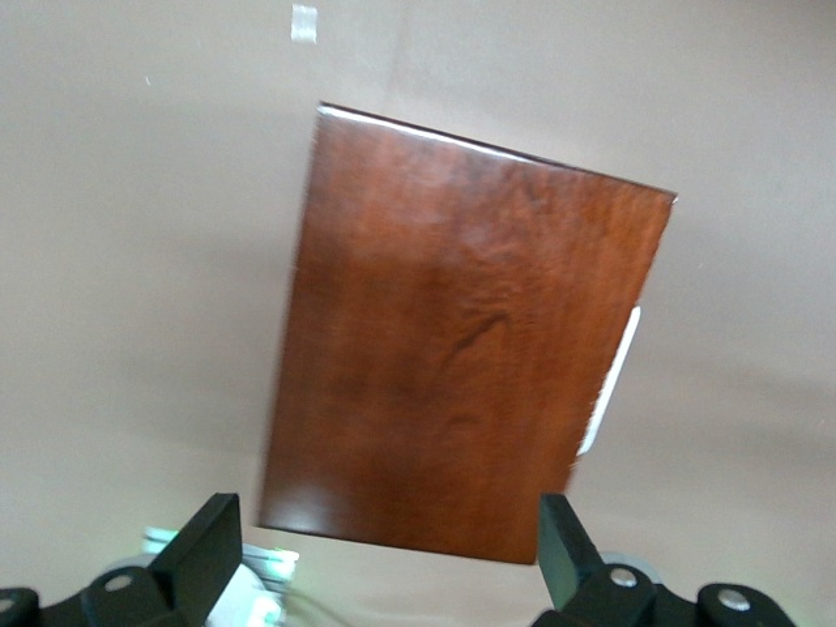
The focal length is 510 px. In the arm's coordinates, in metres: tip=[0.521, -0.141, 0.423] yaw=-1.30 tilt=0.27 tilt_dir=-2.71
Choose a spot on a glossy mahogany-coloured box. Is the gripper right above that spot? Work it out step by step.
Glossy mahogany-coloured box: pixel (468, 280)
Going straight down, the gripper lands at: (394, 300)
Error right in the image ≈ 0.055 m
Error up in the image ≈ 0.014 m
Image right, in the arm's axes = (cos(yaw), sin(yaw)) = (cos(-1.30), sin(-1.30)) = (0.267, -0.964)
Image up, in the arm's axes = (-sin(yaw), cos(yaw)) = (0.964, 0.267)
Move = error right · image right + error up · image up = 0.055 · (0.267, -0.964) + 0.014 · (0.964, 0.267) = (0.028, -0.049) m
New position = tip + move = (0.521, -0.141) + (0.028, -0.049) = (0.549, -0.190) m
Length of the move = √(0.028² + (-0.049)²) = 0.056 m
Lined up (within 0.02 m)? 0.056 ≥ 0.02, so no
